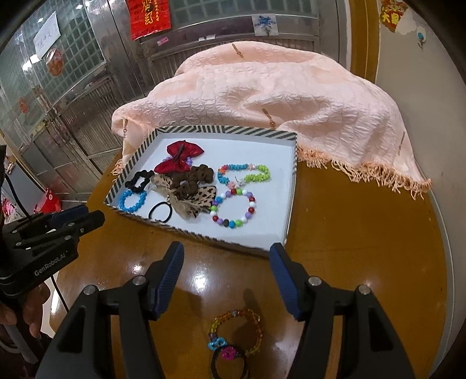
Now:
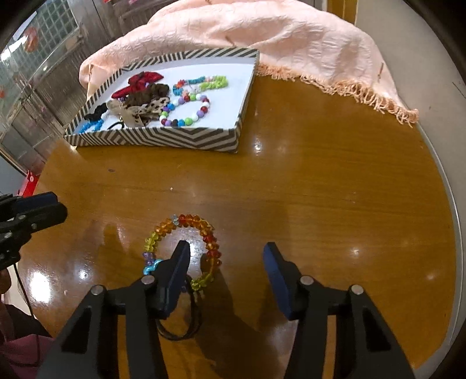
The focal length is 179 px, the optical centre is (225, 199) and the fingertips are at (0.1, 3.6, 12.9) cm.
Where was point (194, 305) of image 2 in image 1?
[246, 365]
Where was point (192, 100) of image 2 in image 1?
[239, 194]
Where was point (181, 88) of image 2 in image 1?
[226, 176]
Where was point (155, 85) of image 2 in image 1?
[200, 169]
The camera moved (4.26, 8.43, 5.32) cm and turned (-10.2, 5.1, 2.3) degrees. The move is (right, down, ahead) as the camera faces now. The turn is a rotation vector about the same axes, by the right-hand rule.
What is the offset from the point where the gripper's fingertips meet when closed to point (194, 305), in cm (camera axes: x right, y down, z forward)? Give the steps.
In image 1: (246, 365)
Lens distortion: too large to triangulate
Depth ≈ 12.6 cm
Right of the camera ≈ -2.5 cm
Down from the camera ≈ 8.6 cm
Offset = (right, down, depth) - fingertips = (-2.5, 8.6, 12.6) - (0.1, 3.6, 12.9) = (-2.6, 5.0, -0.3) cm
Would the fingertips close on that exact spot? no
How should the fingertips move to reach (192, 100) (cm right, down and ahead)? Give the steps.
In image 1: (239, 194)
Lens distortion: too large to triangulate
Depth ≈ 22.7 cm
Right of the camera ≈ -4.7 cm
Down from the camera ≈ -14.3 cm
Offset = (right, down, depth) - fingertips = (-4.7, -14.3, 22.7) - (0.1, 3.6, 12.9) = (-4.8, -17.9, 9.8) cm
Would the fingertips close on that exact spot? no
